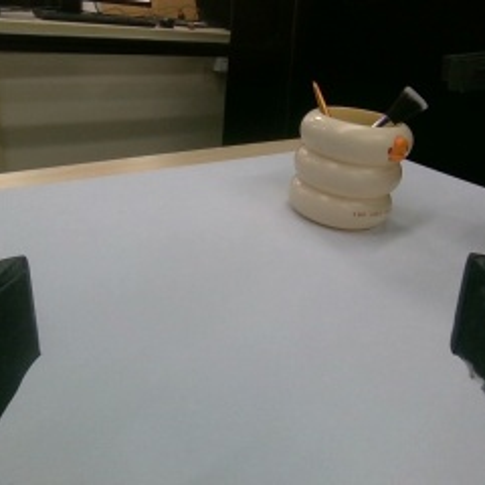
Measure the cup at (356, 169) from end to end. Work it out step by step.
Physical span ≈ 9.6 cm
Edges: (296, 157), (401, 178)
Apparent span = √((401 - 296)² + (178 - 157)²) = 107 px
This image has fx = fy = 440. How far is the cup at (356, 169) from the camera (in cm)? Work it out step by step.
Depth = focal length × physical span / apparent span = 440 × 9.6 / 107 = 39.5 cm
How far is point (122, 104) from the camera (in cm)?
163.1
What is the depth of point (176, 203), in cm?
43.3
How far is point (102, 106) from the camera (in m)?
1.588
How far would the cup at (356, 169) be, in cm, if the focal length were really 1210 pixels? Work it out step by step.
Depth = focal length × physical span / apparent span = 1210 × 9.6 / 107 = 108.6 cm
